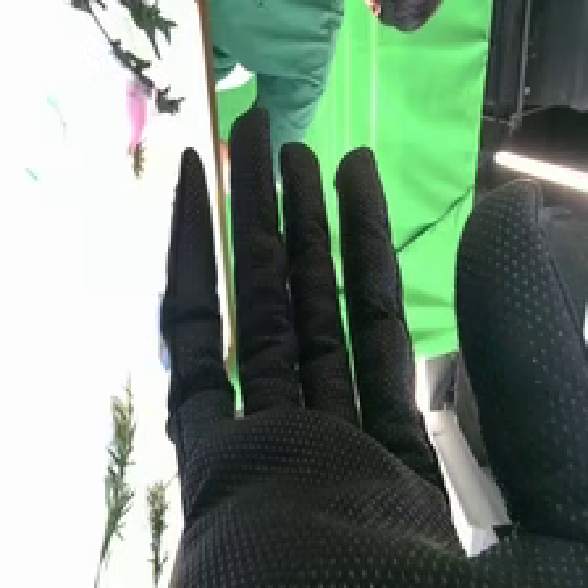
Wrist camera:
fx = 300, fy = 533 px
1. Determine whether pixel x=32, y=258 is located at a distance greater than 4 inches from the camera. Answer yes or no.
yes
2. How far away does pixel x=460, y=93 sit from the point where this was shot? Give it in inches. Digits only.
50.8
3. What's the spatial distance between the pink flower located at x=137, y=114 and pixel x=187, y=143? Give it in inches. Digits only.
4.1
